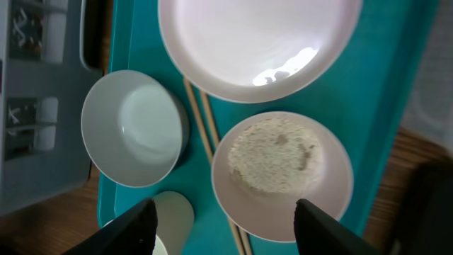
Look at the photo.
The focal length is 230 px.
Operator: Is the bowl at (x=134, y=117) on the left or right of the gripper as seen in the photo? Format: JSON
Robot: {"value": "left"}
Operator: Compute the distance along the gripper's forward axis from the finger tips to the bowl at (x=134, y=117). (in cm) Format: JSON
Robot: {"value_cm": 18.5}
